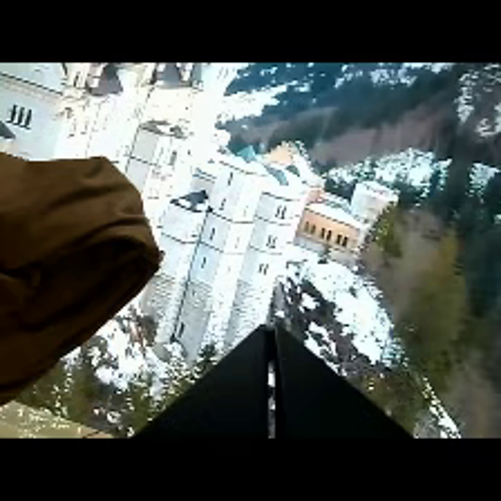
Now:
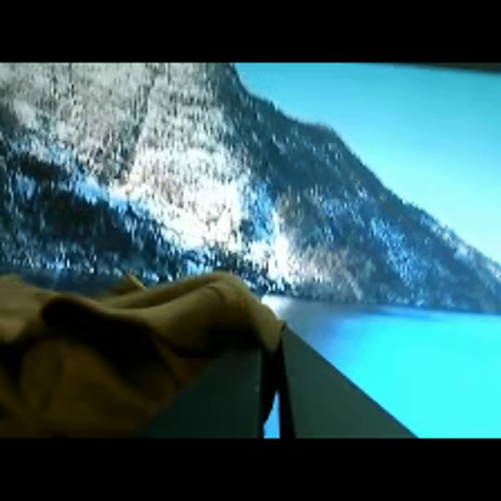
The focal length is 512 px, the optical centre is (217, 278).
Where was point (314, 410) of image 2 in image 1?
on the gripper
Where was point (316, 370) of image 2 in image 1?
on the gripper
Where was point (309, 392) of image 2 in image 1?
on the gripper
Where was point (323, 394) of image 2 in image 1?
on the gripper
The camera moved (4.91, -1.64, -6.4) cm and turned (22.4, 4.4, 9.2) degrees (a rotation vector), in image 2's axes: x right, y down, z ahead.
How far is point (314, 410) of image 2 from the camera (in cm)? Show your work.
Same point in image 1: it moves with the camera, so can't triangulate
Depth ≈ 10.8 cm
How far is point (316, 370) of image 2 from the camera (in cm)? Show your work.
Same point in image 1: it moves with the camera, so can't triangulate
Depth ≈ 12.8 cm
